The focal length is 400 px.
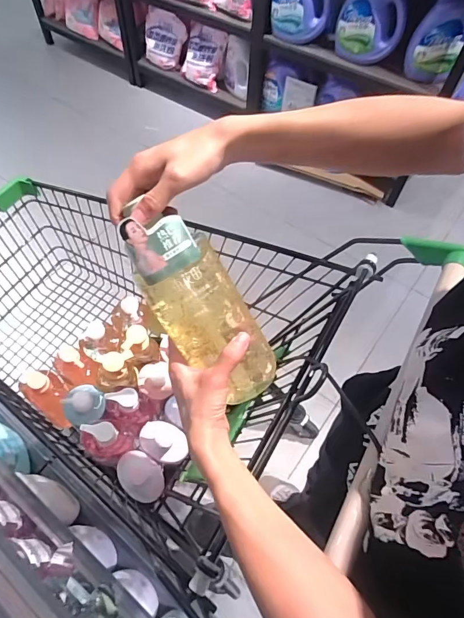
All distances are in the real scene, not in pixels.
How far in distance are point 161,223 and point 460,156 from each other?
285mm

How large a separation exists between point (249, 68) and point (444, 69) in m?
0.799

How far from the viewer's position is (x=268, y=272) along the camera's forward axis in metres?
0.732

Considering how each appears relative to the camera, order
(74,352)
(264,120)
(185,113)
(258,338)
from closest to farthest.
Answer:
(264,120), (258,338), (74,352), (185,113)

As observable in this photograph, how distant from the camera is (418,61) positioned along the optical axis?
143.5 centimetres

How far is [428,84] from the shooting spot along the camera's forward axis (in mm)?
1480

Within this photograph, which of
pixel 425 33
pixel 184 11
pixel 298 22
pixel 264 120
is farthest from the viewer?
pixel 184 11

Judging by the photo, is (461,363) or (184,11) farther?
(184,11)

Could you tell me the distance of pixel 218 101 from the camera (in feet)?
6.936

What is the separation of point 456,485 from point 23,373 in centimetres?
89.6

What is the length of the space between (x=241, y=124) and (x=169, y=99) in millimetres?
2176

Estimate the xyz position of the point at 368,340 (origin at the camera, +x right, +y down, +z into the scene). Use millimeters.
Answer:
(494, 123, 1534)

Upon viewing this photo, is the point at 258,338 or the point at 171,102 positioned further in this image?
the point at 171,102

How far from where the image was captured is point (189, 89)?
2118 mm

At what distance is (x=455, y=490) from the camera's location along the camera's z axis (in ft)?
0.932

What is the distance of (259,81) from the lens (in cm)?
183.9

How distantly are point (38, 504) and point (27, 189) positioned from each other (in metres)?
0.677

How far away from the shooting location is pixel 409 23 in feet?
4.536

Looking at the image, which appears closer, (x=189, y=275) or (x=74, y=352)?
(x=189, y=275)

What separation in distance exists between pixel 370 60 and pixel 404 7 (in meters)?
0.174

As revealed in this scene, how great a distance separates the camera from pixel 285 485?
1181 mm

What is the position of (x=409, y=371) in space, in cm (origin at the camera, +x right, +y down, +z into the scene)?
(16.1, 6.0, 38.4)

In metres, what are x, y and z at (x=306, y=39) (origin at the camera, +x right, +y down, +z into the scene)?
(0.271, -1.039, 1.595)
